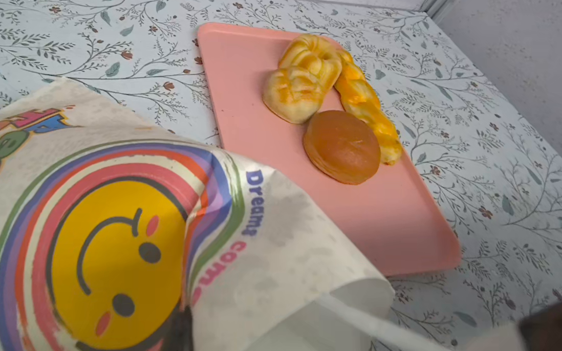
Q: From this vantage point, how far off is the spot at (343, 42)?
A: Looking through the camera, the spot at (343, 42) is about 26.4 inches away.
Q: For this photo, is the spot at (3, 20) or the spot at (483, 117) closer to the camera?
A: From the camera's viewpoint, the closer of the spot at (3, 20) and the spot at (483, 117) is the spot at (3, 20).
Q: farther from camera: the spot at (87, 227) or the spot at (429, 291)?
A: Seen from the camera, of the spot at (87, 227) and the spot at (429, 291) the further one is the spot at (429, 291).
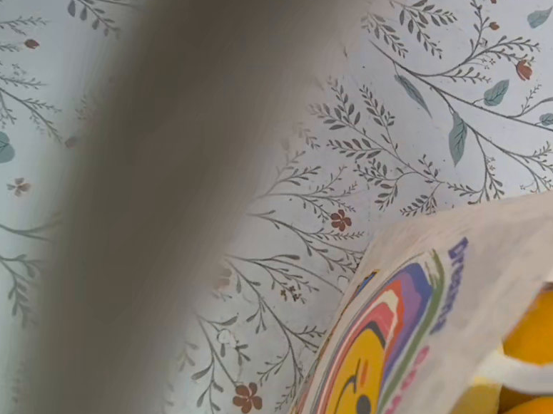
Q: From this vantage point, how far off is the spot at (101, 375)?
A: Looking through the camera, the spot at (101, 375) is about 12.2 inches away.
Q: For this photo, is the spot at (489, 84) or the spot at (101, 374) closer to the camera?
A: From the camera's viewpoint, the closer of the spot at (489, 84) and the spot at (101, 374) is the spot at (101, 374).
